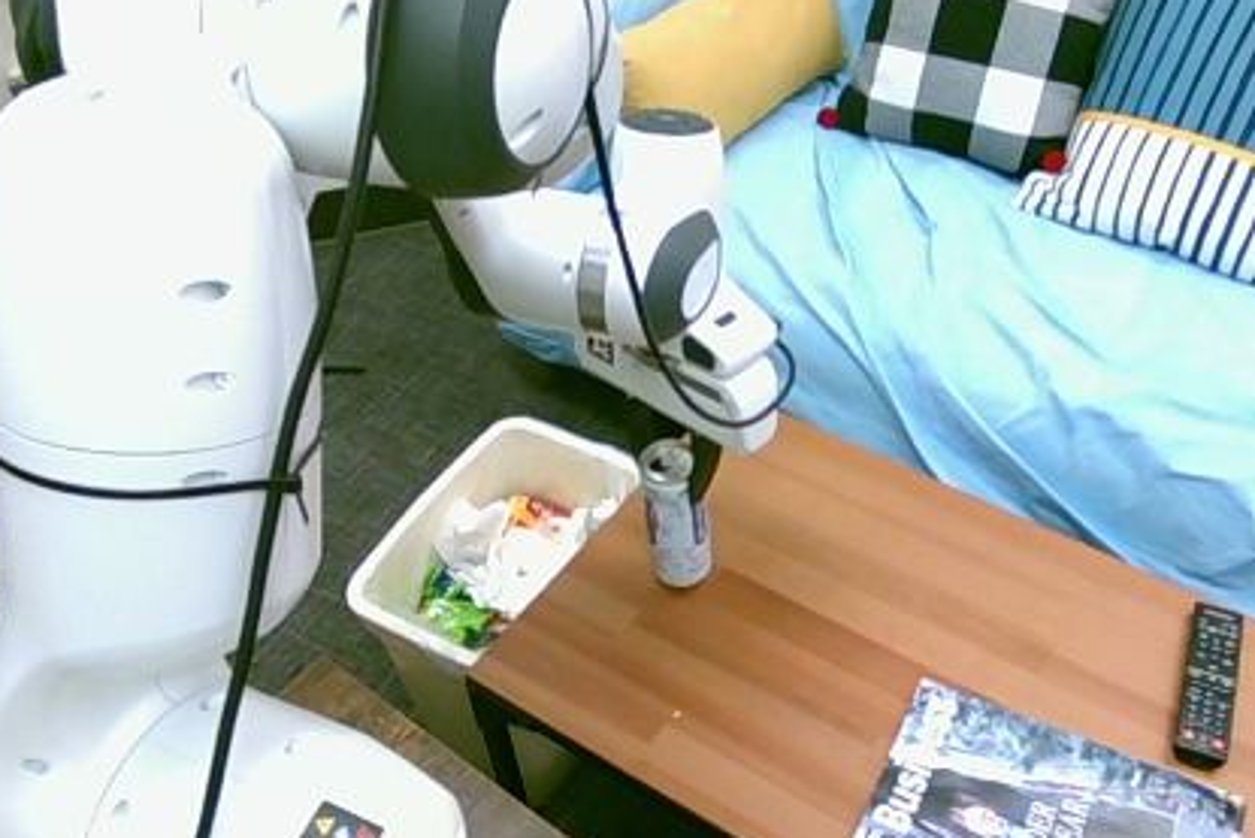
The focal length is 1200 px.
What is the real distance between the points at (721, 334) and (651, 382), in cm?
10.8
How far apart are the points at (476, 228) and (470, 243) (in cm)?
1.7
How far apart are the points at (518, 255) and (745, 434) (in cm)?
23.5
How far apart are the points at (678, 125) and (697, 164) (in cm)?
2.9
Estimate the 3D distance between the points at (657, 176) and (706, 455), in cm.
27.1
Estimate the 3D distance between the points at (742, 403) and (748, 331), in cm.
5.5
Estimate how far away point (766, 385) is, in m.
0.93
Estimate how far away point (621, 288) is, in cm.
78.8
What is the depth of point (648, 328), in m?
0.80
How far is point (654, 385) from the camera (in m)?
0.99
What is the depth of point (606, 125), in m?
0.60
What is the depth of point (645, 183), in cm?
80.8
